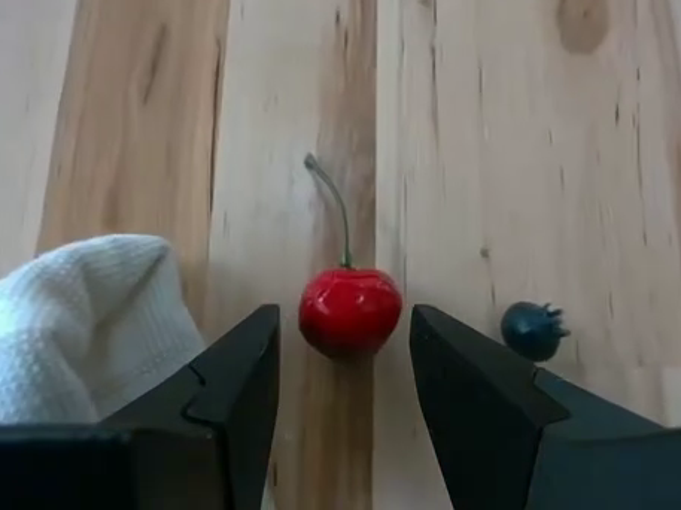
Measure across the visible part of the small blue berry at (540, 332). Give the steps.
Physical span ≈ 1.4 cm
Edges: (507, 309), (558, 345)
Span in pixels = √((558 − 507)² + (345 − 309)²) = 62 px
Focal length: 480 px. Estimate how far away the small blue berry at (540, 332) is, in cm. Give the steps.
Depth = focal length × physical span ÷ span in pixels = 480 × 1.4 ÷ 62 = 10.8 cm
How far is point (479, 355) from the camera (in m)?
0.079
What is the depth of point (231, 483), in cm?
6.3
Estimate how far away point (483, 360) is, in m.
0.077
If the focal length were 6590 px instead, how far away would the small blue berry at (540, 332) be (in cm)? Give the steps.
Depth = focal length × physical span ÷ span in pixels = 6590 × 1.4 ÷ 62 = 148.8 cm
